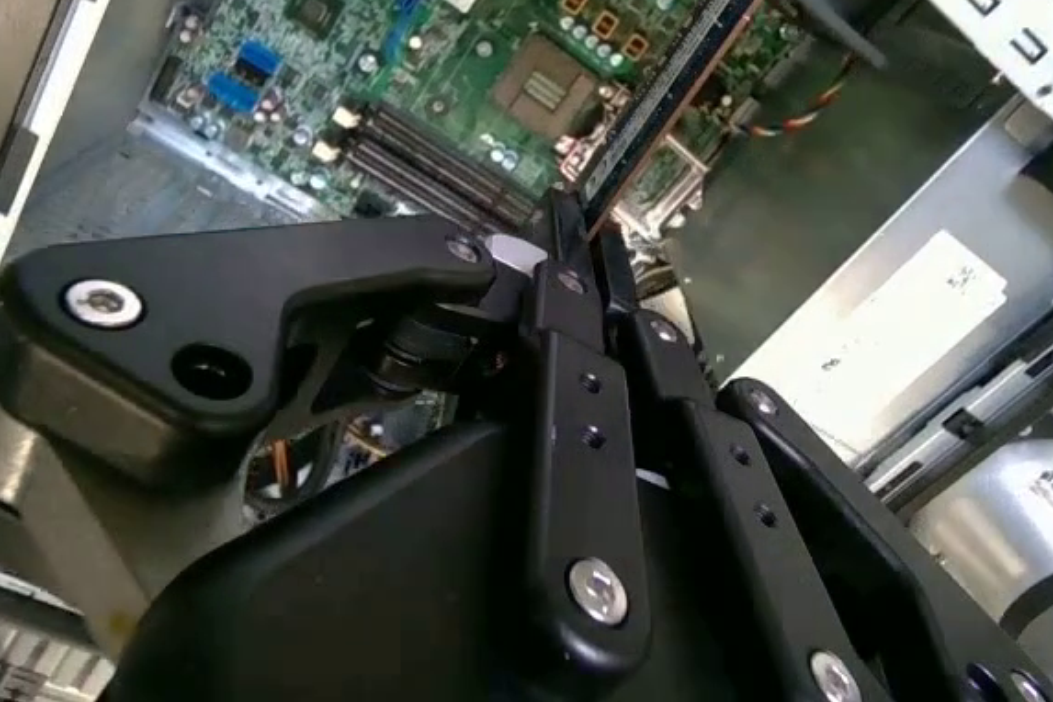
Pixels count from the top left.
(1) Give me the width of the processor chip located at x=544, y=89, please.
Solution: The processor chip located at x=544, y=89 is approximately 43mm in width.
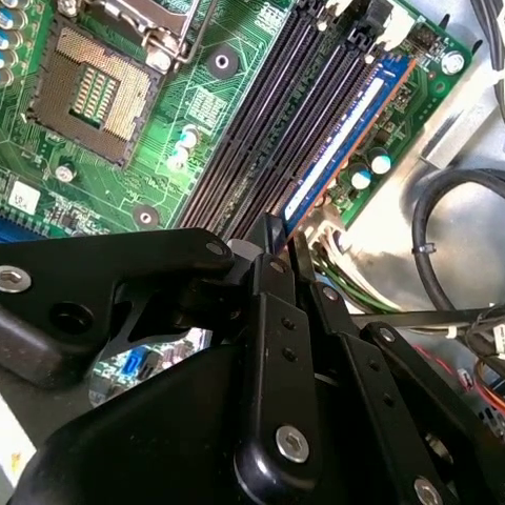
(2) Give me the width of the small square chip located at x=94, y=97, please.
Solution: The small square chip located at x=94, y=97 is approximately 43mm in width.
